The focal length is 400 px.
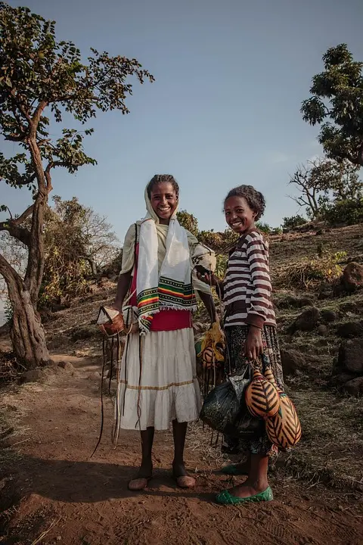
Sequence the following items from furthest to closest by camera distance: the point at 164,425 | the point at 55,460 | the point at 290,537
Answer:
the point at 55,460
the point at 164,425
the point at 290,537

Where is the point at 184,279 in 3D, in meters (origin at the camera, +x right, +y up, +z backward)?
(0.02, -0.05, -2.59)

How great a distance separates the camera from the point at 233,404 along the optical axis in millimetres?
2178

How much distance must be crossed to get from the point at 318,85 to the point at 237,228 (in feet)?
59.2

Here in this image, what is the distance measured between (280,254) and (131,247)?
29.4 ft

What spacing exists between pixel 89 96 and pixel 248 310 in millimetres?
6237

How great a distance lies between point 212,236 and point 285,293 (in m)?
6.71

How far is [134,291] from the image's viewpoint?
8.53ft

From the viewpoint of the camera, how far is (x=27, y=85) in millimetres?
6238

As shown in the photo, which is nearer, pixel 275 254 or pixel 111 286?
pixel 275 254

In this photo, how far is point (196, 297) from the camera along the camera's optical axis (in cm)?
271

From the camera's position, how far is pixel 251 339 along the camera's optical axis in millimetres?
2186

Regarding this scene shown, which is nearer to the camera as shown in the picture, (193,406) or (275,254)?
(193,406)

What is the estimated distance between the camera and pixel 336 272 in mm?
8039

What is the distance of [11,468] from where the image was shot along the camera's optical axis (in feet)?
9.70

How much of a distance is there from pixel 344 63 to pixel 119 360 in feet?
64.5

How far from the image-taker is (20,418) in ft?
13.7

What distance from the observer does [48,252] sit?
43.9 ft

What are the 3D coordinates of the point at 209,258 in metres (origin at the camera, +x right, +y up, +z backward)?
(0.18, 0.09, -2.60)

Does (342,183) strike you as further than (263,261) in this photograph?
Yes

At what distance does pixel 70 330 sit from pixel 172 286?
7.86m

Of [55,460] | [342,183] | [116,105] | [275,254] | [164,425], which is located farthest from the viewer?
[342,183]

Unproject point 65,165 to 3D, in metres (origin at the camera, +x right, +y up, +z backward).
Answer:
(-2.06, 1.90, -7.17)
